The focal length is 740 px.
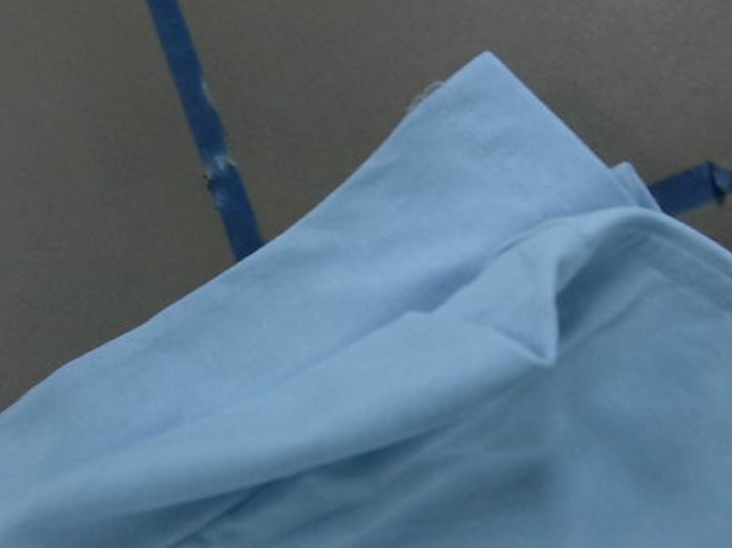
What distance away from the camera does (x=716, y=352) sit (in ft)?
0.577

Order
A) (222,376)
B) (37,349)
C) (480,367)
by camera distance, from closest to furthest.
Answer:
(480,367) < (222,376) < (37,349)

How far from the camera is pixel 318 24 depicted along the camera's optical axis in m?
0.223

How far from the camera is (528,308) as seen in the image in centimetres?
18.3

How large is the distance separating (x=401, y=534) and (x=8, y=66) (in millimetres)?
198

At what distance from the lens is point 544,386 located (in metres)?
0.184

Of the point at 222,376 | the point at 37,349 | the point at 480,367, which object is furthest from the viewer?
the point at 37,349

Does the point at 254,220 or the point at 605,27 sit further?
the point at 254,220

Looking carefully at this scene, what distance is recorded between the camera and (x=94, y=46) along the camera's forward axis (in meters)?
0.246

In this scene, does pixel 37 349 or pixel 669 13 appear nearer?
pixel 669 13

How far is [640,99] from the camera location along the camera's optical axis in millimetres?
191

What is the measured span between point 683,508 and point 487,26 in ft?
0.452

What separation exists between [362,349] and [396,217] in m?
0.038

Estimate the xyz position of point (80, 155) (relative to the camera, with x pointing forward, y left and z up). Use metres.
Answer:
(0.242, 0.090, 0.037)

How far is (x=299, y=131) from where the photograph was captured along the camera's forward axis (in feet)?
0.721

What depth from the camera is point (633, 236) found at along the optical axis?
0.596 ft

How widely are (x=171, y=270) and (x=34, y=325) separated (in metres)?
0.050

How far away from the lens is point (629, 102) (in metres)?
0.192

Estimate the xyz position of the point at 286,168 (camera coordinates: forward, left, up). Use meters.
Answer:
(0.219, 0.023, 0.031)

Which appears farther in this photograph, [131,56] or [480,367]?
[131,56]

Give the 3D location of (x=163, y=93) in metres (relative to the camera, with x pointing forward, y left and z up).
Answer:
(0.236, 0.062, 0.056)

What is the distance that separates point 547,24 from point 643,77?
30mm

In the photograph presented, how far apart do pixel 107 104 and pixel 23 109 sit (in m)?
0.032
